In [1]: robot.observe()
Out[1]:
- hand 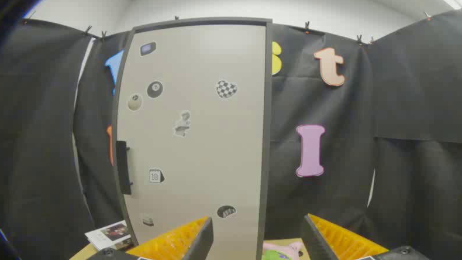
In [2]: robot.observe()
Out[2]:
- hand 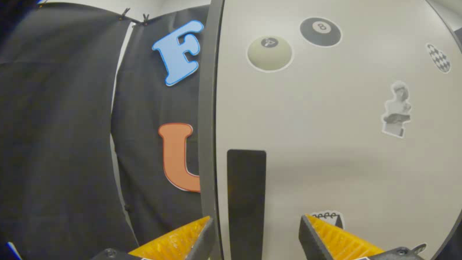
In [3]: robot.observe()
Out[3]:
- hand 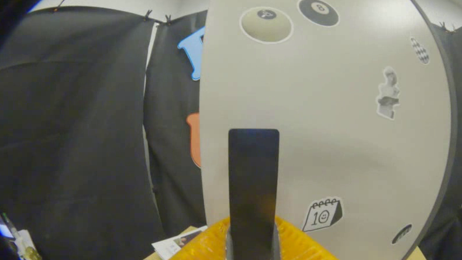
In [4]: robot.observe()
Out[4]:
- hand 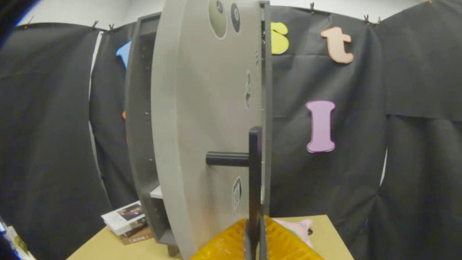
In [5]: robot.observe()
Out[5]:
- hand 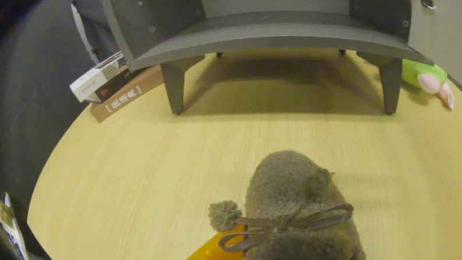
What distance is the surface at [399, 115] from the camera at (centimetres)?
Roughly 22.5 cm
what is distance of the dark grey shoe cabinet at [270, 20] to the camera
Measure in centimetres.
Roughly 24.1 cm
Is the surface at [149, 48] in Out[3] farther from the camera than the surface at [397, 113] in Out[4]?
Yes
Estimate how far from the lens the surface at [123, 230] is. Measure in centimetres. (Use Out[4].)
Roughly 60.3 cm
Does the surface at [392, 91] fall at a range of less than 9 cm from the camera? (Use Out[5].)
No
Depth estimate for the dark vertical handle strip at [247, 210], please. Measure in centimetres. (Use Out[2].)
Roughly 17.0 cm
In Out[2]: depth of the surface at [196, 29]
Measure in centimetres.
Roughly 81.0 cm
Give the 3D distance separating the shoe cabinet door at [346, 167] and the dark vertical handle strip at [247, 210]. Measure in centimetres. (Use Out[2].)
Roughly 10.8 cm
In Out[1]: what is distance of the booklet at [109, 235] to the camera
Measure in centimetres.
Roughly 58.1 cm
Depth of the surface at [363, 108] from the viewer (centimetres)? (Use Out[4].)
Roughly 86.2 cm
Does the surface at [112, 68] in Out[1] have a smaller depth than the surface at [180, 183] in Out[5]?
No
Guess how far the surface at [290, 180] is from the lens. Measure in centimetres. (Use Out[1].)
Roughly 91.4 cm
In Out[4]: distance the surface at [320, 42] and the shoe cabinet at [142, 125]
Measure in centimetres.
Roughly 96.7 cm
